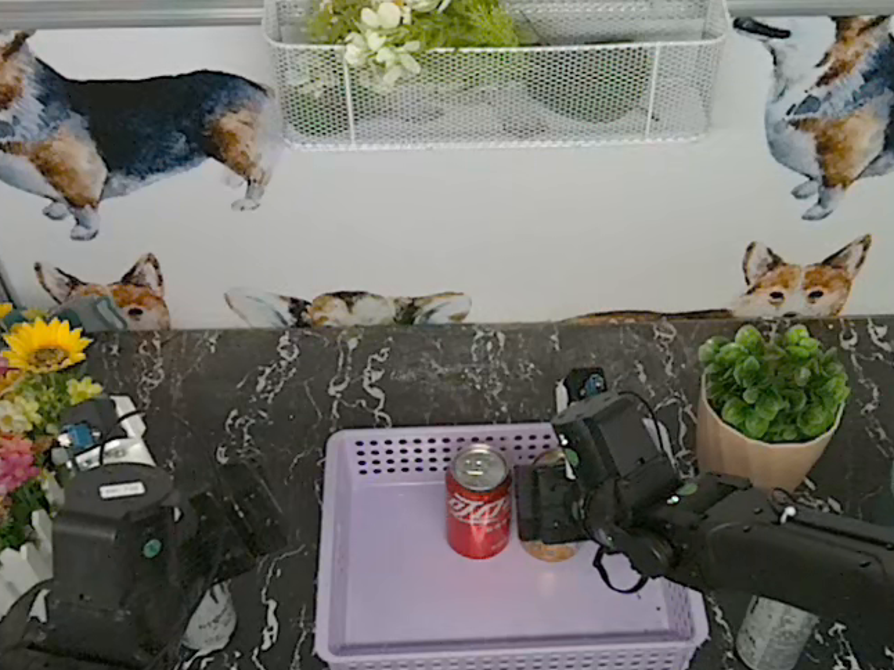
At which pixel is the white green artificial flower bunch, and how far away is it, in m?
(377, 33), 0.811 m
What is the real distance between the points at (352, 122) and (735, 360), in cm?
42.3
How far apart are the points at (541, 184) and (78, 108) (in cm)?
48.5
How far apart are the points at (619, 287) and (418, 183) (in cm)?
28.5
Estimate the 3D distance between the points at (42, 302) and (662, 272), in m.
0.741
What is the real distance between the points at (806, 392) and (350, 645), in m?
0.497
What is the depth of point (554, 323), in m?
1.275
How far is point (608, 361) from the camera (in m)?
1.220
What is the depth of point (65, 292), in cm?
123.0
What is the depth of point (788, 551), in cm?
62.9
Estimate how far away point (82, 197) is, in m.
1.125
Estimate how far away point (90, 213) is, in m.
1.147
